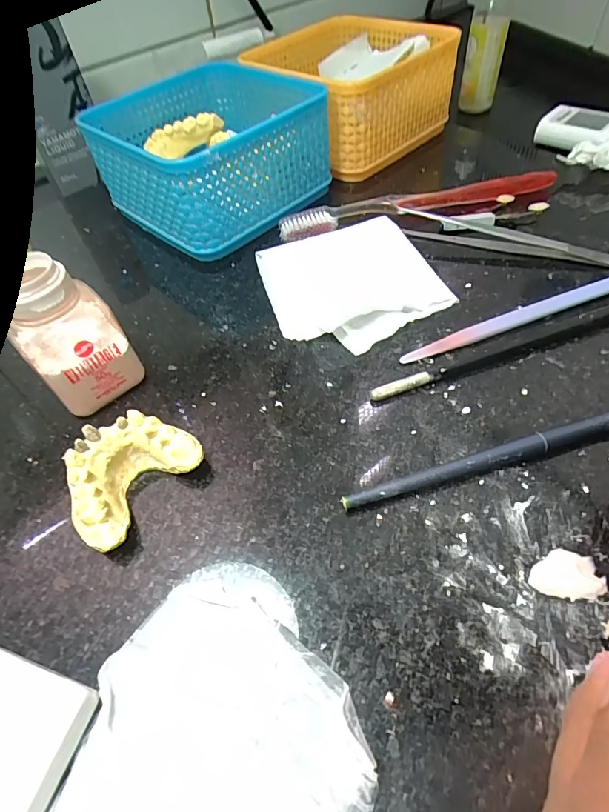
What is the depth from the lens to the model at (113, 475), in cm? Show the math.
Edge pixels: (192, 434), (84, 543)
Actual size across the line of sight: about 6.3 cm
Apparent size = sqrt((192 - 84)^2 + (543 - 434)^2) = 153 px
Focal length: about 440 px
Distance = focal length * actual size / apparent size = 440 * 6.3 / 153 = 18.1 cm
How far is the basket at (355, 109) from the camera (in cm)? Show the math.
Edge pixels: (237, 58), (456, 58)
Actual size across the line of sight: about 17.9 cm
Apparent size = 456 - 237 = 219 px
Distance = focal length * actual size / apparent size = 440 * 17.9 / 219 = 36.0 cm
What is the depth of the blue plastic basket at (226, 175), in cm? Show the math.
Edge pixels: (76, 122), (328, 122)
Actual size across the line of sight: about 17.9 cm
Apparent size = 328 - 76 = 252 px
Distance = focal length * actual size / apparent size = 440 * 17.9 / 252 = 31.3 cm
